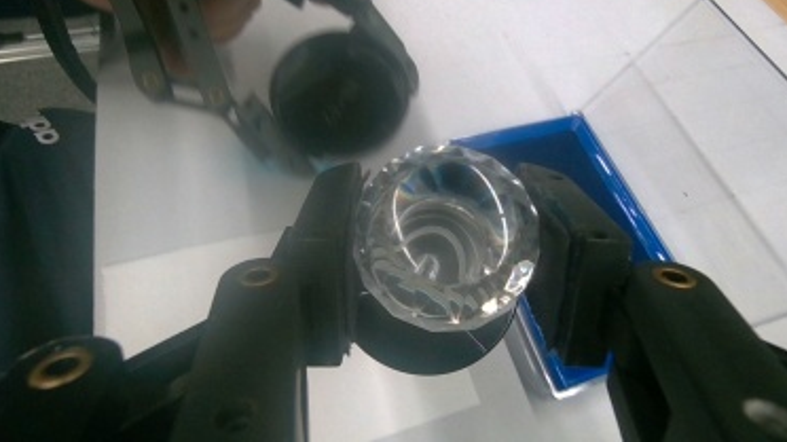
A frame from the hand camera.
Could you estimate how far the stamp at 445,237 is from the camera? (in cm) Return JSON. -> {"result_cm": 8.9}
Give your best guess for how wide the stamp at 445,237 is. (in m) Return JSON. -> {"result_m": 0.035}
